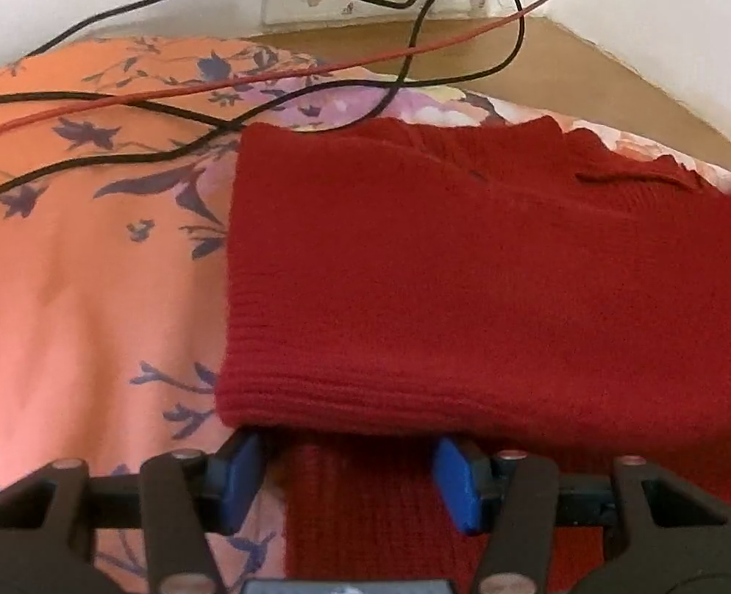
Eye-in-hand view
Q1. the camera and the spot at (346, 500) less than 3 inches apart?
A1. Nope.

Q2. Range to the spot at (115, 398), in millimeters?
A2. About 162 millimeters.

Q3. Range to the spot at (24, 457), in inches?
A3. About 5.3 inches.

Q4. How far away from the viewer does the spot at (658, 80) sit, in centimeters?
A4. About 55.3 centimeters.

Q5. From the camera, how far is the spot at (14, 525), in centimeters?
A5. About 7.1 centimeters.

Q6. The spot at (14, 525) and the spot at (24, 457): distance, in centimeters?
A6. About 7.8 centimeters.

